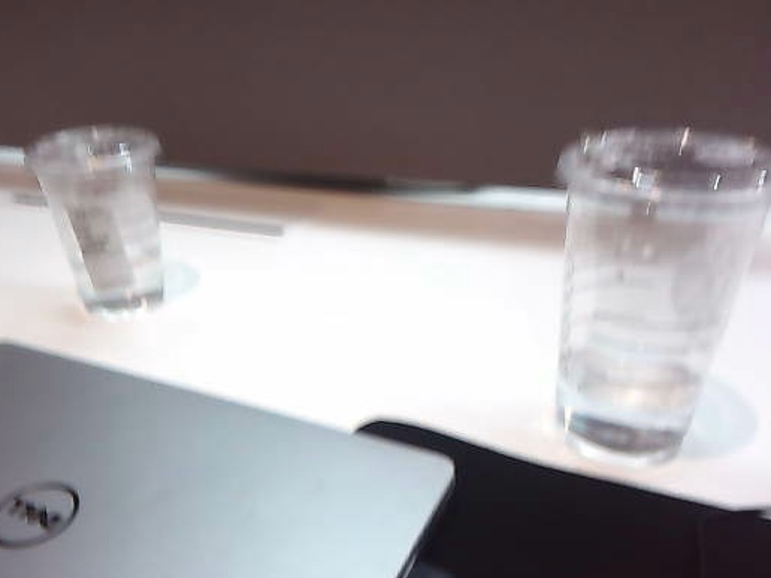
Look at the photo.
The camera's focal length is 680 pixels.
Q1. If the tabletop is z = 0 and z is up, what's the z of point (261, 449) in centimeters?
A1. It's 2.1 cm up.

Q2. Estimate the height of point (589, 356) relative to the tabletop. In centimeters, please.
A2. Its height is 5.4 cm.

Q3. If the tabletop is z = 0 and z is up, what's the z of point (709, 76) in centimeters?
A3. Its height is 13.5 cm.

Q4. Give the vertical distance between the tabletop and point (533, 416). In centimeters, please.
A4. It's 0.0 cm up.

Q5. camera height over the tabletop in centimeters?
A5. It's 22.6 cm up.

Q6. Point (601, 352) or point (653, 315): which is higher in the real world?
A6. Point (653, 315) is higher.

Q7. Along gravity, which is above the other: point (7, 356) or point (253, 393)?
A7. It's point (7, 356).

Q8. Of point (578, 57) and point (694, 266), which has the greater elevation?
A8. It's point (578, 57).

